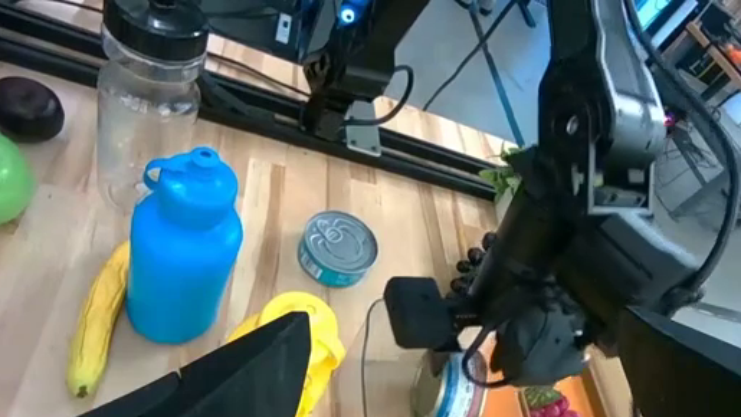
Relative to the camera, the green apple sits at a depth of 35.7 centimeters.
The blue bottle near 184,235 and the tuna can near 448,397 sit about 24.8 centimeters from each other.
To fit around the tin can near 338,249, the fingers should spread 8.2 centimeters.
